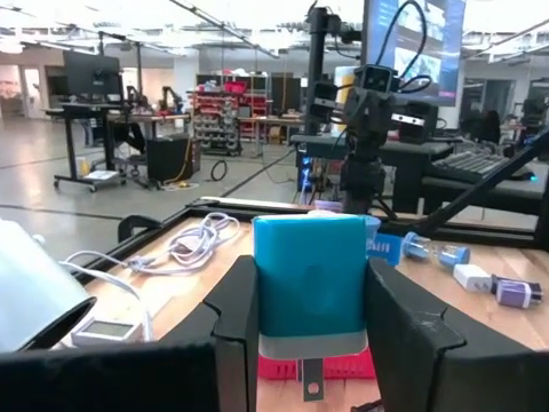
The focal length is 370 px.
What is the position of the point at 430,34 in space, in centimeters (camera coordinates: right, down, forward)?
(51.5, -56.4, 119.9)

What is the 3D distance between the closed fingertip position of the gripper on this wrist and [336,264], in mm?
15

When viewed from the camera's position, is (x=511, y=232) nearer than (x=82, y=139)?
Yes

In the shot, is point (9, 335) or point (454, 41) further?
point (454, 41)

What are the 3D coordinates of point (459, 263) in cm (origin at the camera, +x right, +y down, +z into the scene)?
(28.6, 9.0, 56.0)

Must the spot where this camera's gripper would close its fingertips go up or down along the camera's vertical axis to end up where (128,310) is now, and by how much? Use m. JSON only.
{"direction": "down", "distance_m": 0.107}

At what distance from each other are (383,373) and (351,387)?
286 mm

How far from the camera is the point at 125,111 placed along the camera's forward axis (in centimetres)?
399.4

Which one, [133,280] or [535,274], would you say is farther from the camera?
[535,274]

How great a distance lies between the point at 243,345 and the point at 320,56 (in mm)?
1209

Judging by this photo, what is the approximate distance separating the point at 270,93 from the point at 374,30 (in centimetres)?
428.6

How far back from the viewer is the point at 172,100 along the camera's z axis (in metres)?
5.135

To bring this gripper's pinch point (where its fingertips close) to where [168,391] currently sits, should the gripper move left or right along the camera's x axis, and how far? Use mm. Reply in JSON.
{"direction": "left", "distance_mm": 25}

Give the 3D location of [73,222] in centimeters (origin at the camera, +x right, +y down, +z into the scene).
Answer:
(-169.4, 14.1, 318.2)

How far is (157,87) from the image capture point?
520.6 cm

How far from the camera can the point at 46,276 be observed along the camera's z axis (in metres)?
0.301

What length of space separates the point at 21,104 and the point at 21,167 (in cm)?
118.0

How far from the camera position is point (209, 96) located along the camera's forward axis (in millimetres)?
5080

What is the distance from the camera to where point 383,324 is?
82mm

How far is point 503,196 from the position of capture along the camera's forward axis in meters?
0.888

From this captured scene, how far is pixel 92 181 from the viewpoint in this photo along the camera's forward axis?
13.149 ft

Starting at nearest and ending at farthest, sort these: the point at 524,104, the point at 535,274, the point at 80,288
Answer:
the point at 80,288 < the point at 535,274 < the point at 524,104

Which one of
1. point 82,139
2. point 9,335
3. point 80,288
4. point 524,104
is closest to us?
point 9,335

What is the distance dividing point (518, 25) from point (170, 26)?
4.289m

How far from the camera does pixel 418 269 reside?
1.900 feet

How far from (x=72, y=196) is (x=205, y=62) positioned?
2.530 meters

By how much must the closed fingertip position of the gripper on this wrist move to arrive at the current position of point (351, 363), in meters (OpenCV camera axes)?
(0.058, 0.127, 0.232)
